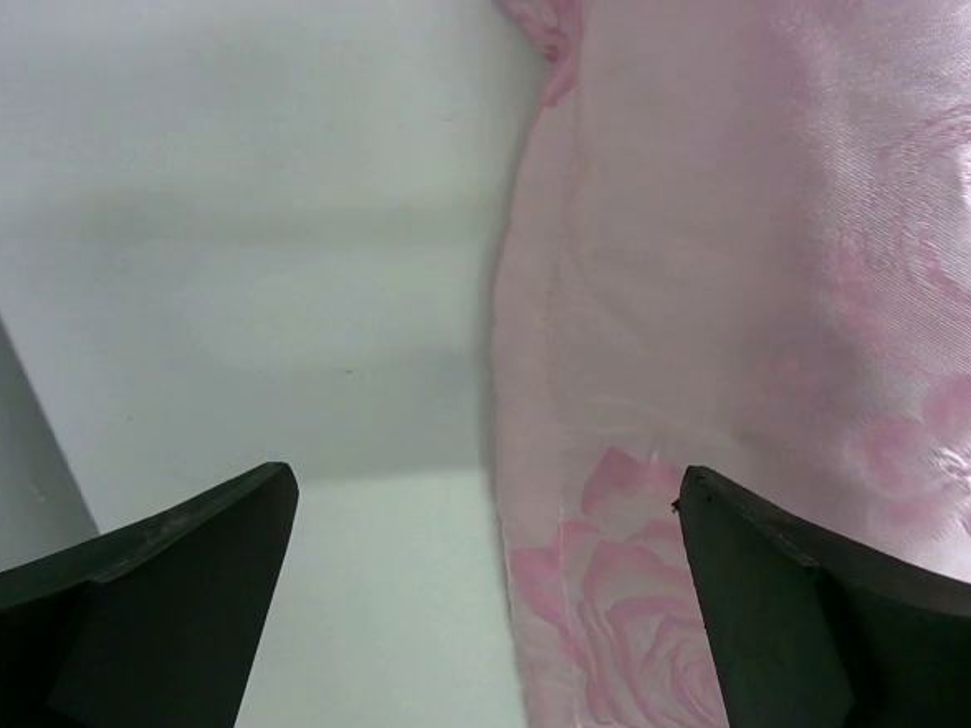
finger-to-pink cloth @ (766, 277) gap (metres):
0.080
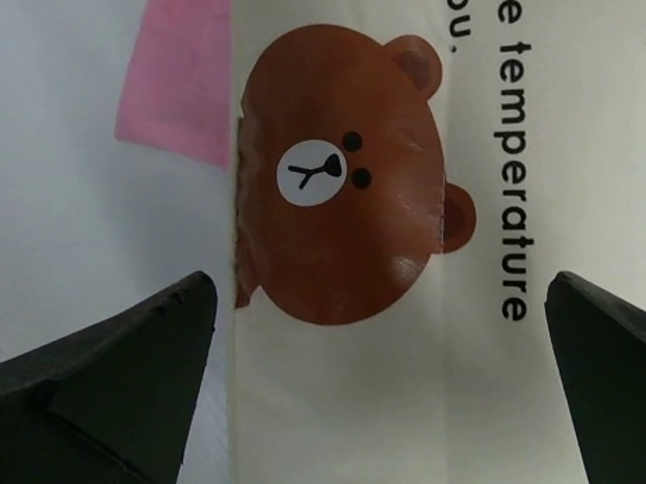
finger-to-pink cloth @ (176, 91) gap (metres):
0.162
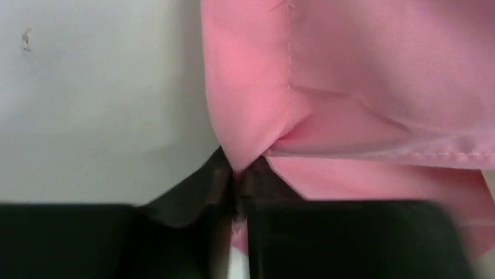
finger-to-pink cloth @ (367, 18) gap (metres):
0.075
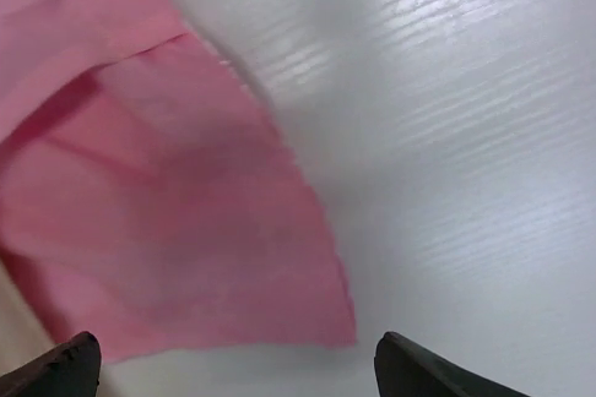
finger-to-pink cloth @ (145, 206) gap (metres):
0.087
